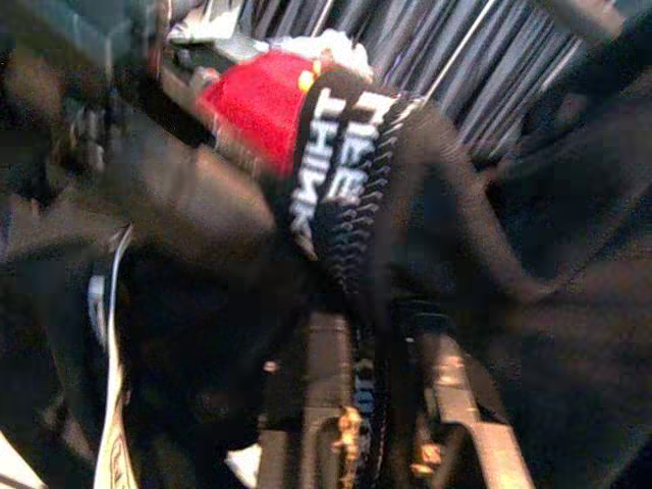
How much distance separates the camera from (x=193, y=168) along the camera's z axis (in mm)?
94

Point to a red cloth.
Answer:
[256,108]

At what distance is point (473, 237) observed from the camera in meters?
0.077

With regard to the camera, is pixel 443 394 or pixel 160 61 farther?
pixel 160 61

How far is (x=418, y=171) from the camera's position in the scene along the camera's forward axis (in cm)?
7.6

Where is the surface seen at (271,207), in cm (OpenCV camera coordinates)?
(-1.2, -0.7, 9.2)

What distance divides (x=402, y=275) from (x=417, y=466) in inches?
1.40

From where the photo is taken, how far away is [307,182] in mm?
81

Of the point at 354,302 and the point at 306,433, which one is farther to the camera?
the point at 354,302

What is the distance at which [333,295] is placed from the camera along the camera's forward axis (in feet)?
0.280

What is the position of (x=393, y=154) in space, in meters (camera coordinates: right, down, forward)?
(0.013, -0.016, 0.075)

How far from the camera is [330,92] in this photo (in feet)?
0.291

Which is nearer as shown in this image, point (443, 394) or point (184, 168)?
point (443, 394)

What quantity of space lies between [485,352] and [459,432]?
0.135 ft

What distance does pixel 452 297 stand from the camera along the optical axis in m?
0.089

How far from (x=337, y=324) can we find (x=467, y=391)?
0.082 feet

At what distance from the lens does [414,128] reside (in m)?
0.075

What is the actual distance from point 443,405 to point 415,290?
2.8 cm
